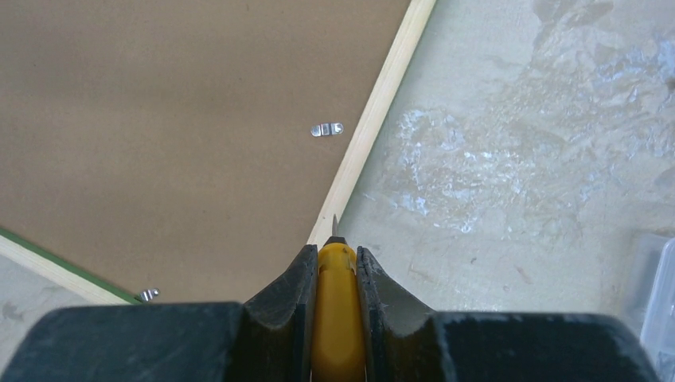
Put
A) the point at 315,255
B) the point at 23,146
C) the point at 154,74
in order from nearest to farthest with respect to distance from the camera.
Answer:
the point at 315,255 → the point at 154,74 → the point at 23,146

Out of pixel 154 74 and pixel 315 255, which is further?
pixel 154 74

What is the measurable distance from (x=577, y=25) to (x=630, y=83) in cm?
5.2

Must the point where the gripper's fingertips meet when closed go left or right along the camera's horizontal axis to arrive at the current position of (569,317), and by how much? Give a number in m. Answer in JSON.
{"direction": "right", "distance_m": 0.024}

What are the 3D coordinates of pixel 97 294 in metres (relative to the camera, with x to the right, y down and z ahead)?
(-0.198, 0.079, 0.274)

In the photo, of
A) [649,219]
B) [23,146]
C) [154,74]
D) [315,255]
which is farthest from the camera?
[23,146]

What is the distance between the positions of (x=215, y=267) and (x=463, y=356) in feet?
0.859

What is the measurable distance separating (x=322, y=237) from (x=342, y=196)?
0.111 feet

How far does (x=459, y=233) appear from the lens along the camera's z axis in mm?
248

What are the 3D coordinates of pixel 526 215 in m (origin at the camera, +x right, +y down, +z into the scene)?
(0.128, 0.014, 0.240)

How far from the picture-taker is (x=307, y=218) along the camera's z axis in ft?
0.831

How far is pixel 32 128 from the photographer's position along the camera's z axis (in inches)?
10.97

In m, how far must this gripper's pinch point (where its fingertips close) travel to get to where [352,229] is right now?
0.110

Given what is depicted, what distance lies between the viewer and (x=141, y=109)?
10.38 inches

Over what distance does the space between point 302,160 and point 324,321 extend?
0.555 feet

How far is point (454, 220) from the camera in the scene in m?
0.248

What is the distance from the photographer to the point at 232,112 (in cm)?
25.4

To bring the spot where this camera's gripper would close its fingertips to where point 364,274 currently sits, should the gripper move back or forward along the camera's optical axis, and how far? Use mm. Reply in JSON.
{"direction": "back", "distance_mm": 41}

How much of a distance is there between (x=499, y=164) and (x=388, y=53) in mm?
109

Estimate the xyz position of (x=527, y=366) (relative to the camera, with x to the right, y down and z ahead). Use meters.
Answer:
(0.016, 0.015, 0.031)

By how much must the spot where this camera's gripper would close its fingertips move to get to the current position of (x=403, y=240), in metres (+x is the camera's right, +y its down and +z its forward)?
(0.046, 0.007, 0.106)

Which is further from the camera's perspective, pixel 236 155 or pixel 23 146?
pixel 23 146

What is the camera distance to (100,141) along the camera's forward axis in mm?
270

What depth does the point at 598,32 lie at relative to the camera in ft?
0.740

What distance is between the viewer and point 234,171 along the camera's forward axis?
258 mm

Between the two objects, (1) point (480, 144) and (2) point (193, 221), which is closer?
(1) point (480, 144)

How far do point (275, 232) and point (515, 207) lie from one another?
0.566 feet
